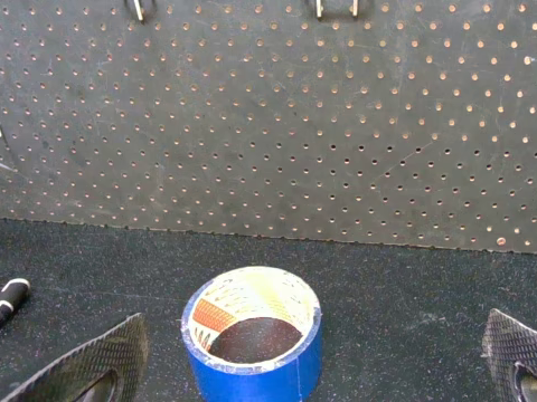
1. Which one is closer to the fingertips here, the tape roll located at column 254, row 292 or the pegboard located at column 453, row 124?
tape roll
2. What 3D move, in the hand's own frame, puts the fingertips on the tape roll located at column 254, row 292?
5.0 cm to the left, 11.9 cm down and 14.2 cm forward
